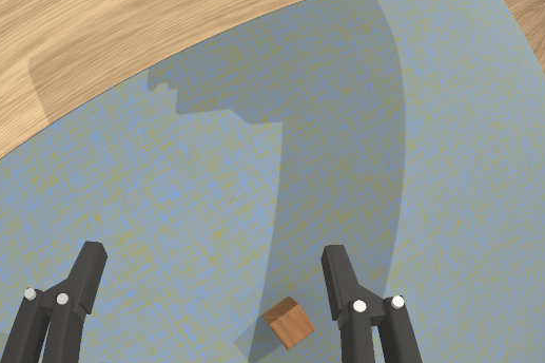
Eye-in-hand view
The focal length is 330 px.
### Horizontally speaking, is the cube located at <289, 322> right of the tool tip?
yes

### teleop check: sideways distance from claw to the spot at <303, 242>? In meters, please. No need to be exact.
0.06 meters right or so.

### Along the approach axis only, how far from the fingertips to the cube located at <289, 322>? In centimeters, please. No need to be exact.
2 centimeters forward.

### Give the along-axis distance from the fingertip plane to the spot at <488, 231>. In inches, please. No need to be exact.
4 inches from the fingertips.

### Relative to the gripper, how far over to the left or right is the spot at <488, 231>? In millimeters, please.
Approximately 291 millimeters right.

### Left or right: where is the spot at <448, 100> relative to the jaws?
Easy: right.

